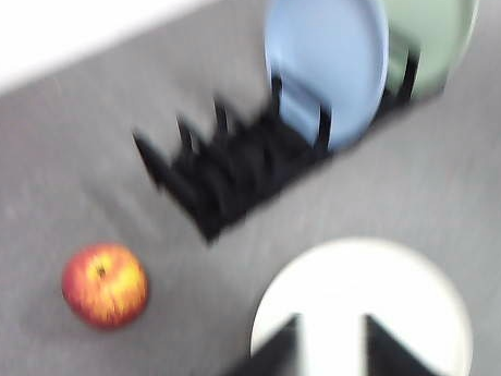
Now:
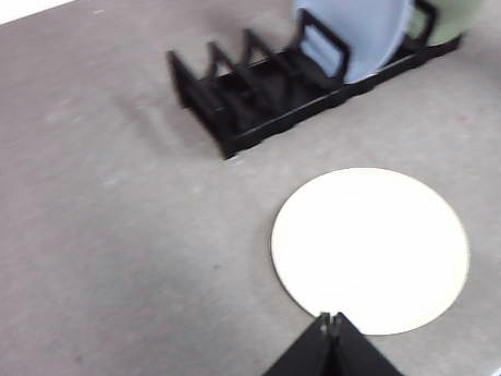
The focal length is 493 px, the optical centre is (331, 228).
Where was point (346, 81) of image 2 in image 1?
[330, 148]
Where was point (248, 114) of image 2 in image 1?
[227, 193]
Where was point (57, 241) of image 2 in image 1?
[19, 358]
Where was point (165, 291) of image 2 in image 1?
out of view
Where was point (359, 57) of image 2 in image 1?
[341, 119]
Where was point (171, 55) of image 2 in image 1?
[134, 139]
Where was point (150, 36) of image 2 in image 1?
[116, 109]
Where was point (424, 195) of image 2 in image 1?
[416, 270]
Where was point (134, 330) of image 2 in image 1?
out of view
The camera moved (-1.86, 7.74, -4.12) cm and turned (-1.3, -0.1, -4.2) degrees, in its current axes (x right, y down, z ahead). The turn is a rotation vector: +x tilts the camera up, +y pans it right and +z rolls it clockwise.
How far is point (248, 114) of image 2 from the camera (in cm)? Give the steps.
Match in image 1: (227, 193)
Lens distortion: small
With the camera's turn undone = (227, 193) rotated by (1.3, 0.1, 4.2) degrees = (231, 174)
Parallax in y = 174 - 114 = 60 px
Pixels from centre = 174 - 228 = -54 px
Depth = (focal length · move down - pixels from centre · move ahead) / parallax = (493 · 7.74 - (-54) · (-4.12)) / 60 = (3815.82 - 222.48) / 60 = 3593.34 / 60 = 59.9 cm
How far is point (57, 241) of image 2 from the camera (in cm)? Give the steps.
Match in image 1: (19, 358)
Lens distortion: small
With the camera's turn undone = (19, 358) rotated by (1.3, 0.1, 4.2) degrees = (14, 323)
Parallax in y = 323 - 241 = 82 px
Pixels from centre = 323 - 228 = 95 px
Depth = (focal length · move down - pixels from centre · move ahead) / parallax = (493 · 7.74 - 95 · (-4.12)) / 82 = (3815.82 - (-391.4)) / 82 = 4207.22 / 82 = 51.3 cm
